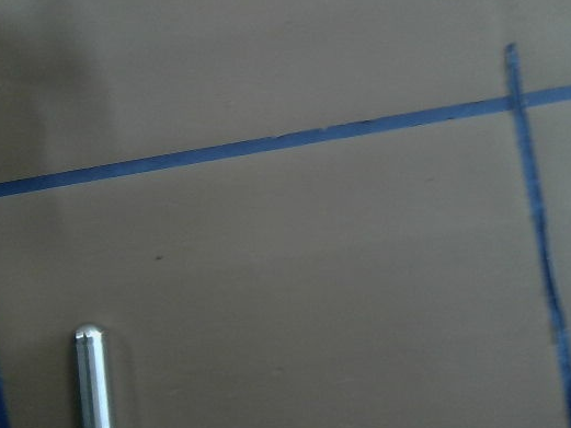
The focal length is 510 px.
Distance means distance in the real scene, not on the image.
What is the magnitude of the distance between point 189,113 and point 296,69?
0.080 m

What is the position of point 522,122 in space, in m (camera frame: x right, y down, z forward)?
(0.160, -0.062, 0.354)

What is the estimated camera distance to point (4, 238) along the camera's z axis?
358 mm

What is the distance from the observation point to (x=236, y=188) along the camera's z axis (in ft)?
1.168

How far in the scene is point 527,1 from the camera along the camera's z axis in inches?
14.01

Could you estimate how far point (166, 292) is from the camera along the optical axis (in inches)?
13.96

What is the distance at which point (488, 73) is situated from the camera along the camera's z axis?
0.355m

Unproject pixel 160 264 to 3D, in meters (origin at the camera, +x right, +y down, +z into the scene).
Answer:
(-0.088, 0.036, 0.355)

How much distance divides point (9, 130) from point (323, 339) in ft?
0.879

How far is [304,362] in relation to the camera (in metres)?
0.351

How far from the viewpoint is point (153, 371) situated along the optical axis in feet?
1.158

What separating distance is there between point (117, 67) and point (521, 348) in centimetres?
34.0

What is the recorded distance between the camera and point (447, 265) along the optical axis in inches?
13.84

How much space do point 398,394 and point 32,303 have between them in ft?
0.872

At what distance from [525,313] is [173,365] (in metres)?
0.245

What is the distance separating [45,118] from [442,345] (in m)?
0.320

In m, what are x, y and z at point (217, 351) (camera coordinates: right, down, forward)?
(-0.048, 0.097, 0.353)

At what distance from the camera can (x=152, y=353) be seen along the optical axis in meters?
0.353
